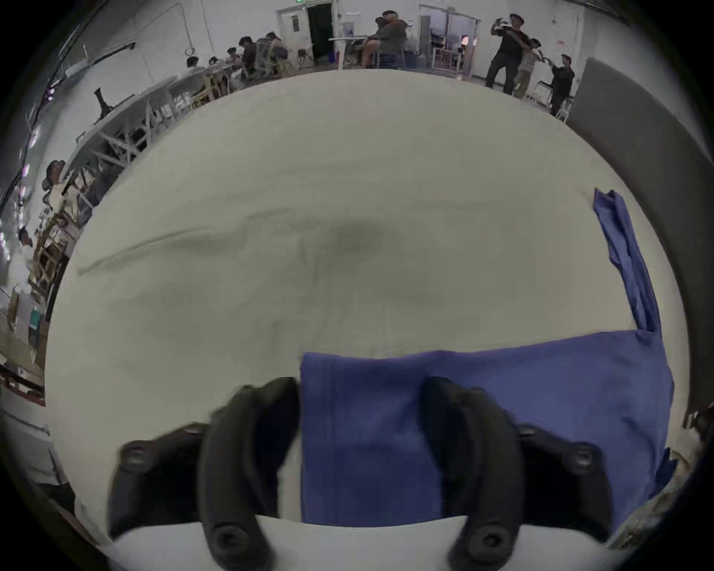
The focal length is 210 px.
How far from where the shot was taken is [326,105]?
36.0 centimetres

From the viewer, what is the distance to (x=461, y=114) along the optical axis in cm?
35.9
